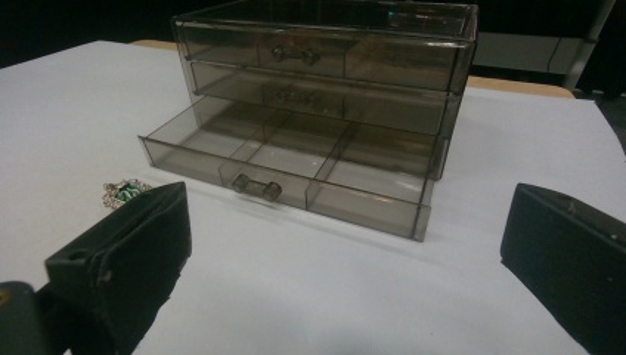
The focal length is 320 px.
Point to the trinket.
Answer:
[126,191]

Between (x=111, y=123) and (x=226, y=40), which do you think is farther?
(x=111, y=123)

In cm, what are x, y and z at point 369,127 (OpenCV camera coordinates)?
(4.8, -4.1, 26.6)

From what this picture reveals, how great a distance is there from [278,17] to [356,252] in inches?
11.10

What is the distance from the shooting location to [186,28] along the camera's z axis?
0.867ft

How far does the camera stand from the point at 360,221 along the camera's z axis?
21.0 centimetres

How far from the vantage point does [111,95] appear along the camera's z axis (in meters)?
0.406

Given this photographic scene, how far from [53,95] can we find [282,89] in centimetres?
34.9

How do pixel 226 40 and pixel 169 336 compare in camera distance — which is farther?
pixel 226 40

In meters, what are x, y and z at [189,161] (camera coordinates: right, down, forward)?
(-0.095, -0.012, 0.248)

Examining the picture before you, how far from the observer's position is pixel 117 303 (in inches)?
2.29

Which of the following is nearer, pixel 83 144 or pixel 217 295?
pixel 217 295

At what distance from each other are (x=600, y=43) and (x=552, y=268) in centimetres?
180.5

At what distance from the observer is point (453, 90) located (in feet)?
0.674

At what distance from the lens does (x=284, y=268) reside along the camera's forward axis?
18.8 centimetres

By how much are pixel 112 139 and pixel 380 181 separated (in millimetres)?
261

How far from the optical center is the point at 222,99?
0.959 ft

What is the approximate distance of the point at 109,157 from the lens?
0.290 meters
